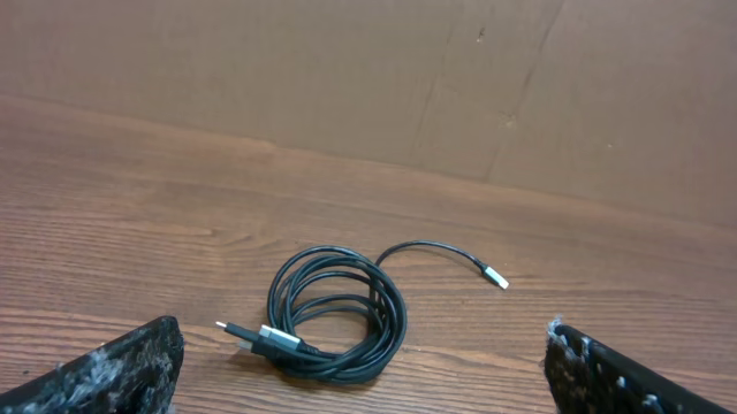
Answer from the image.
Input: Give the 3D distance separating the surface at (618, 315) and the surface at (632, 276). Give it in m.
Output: Somewhere around 0.112 metres.
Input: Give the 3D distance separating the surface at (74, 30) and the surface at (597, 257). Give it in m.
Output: Somewhere around 0.759 metres.
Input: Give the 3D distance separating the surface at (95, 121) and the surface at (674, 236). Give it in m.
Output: Somewhere around 0.930 metres.
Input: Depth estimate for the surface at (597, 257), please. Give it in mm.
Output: Approximately 512 millimetres.
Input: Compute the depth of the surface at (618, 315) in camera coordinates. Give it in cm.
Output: Close to 40.8 centimetres.
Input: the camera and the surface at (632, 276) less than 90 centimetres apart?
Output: yes
